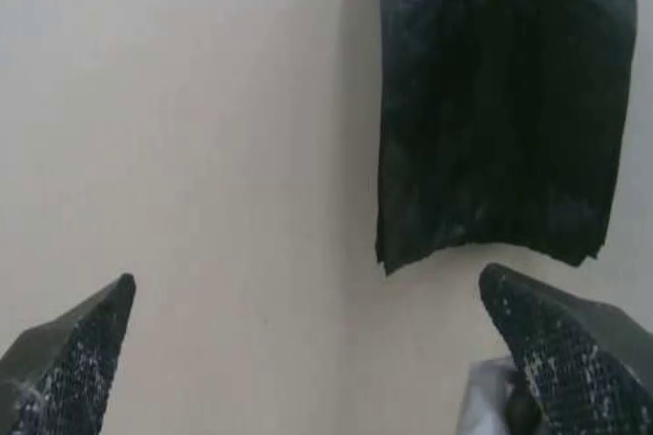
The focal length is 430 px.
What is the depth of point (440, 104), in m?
0.458
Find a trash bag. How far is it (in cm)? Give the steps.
Position in the image: (508, 19)
Opposite edges: (382, 99), (628, 96)
Apparent size = sqrt((628 - 382)^2 + (99 - 96)^2) = 246 px
True size: about 24.2 cm
Depth = focal length * true size / apparent size = 430 * 24.2 / 246 = 42.3 cm
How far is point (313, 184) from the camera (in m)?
0.495
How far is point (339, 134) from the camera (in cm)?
48.7
